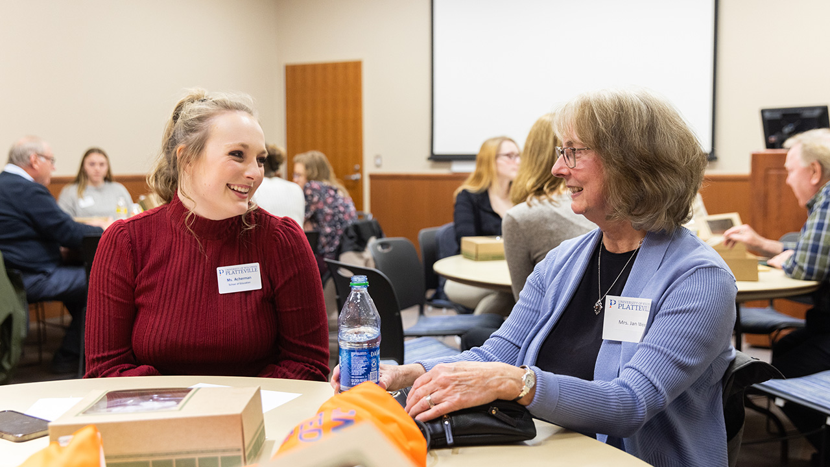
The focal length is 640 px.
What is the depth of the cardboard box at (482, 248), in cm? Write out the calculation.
Edge pixels: (460, 249), (504, 247)
True size ≈ 24.0 cm
Size in pixels = √((504 − 460)² + (249 − 247)²) = 44 px
Depth = focal length × true size / size in pixels = 640 × 24.0 / 44 = 349.1 cm
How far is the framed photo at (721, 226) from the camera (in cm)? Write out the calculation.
Edge pixels: (698, 230), (739, 216)
True size ≈ 21.7 cm
Size in pixels = √((739 − 698)² + (230 − 216)²) = 43 px
Depth = focal length × true size / size in pixels = 640 × 21.7 / 43 = 323.0 cm
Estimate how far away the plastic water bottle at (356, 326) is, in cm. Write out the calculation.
Edge pixels: (358, 275), (358, 384)
True size ≈ 23.7 cm
Size in pixels = 384 − 275 = 109 px
Depth = focal length × true size / size in pixels = 640 × 23.7 / 109 = 139.2 cm
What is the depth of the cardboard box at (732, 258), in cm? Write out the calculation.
Edge pixels: (720, 236), (756, 281)
True size ≈ 26.2 cm
Size in pixels = √((756 − 720)² + (281 − 236)²) = 58 px
Depth = focal length × true size / size in pixels = 640 × 26.2 / 58 = 289.1 cm
